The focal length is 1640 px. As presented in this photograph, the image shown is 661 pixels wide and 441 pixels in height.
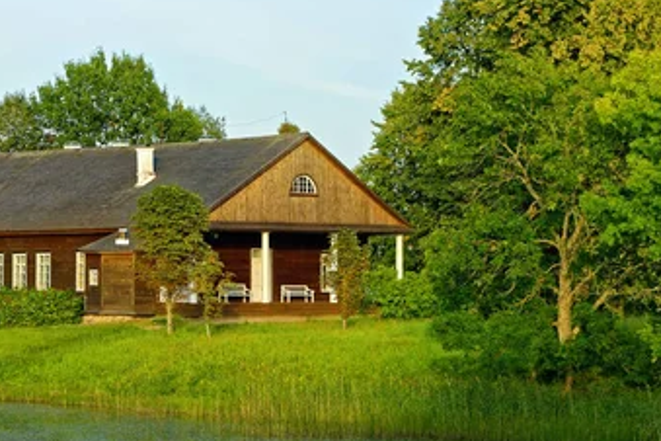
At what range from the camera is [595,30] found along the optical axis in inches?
1945

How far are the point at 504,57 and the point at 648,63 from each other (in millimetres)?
2798

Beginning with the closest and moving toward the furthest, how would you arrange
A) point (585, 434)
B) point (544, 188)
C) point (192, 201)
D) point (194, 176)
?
point (585, 434), point (544, 188), point (192, 201), point (194, 176)

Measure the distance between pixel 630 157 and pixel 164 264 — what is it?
1598 centimetres

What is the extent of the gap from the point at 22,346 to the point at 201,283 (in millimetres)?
4624

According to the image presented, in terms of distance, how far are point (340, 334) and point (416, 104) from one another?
16.5 metres

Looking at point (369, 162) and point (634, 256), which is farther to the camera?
point (369, 162)

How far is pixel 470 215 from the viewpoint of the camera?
2991 centimetres

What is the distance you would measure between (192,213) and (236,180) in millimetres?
6919

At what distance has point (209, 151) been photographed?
51719 mm

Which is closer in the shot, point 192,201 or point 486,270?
point 486,270

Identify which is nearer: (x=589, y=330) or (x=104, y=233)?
(x=589, y=330)

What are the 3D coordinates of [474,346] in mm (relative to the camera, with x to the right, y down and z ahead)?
(2514, 2193, 28808)

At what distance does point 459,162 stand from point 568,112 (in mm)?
2151

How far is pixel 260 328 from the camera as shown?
42.1 metres

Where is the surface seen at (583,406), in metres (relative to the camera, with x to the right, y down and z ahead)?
(4.02, 2.96, 26.31)

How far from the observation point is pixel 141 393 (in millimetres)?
32916

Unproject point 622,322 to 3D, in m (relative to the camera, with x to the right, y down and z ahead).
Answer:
(5.16, 1.81, 29.28)

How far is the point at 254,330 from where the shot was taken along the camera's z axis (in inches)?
1631

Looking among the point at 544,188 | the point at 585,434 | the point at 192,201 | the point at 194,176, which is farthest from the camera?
the point at 194,176

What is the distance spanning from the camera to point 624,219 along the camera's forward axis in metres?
27.9

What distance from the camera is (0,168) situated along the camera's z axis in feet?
184

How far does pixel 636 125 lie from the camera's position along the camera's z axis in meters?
28.2
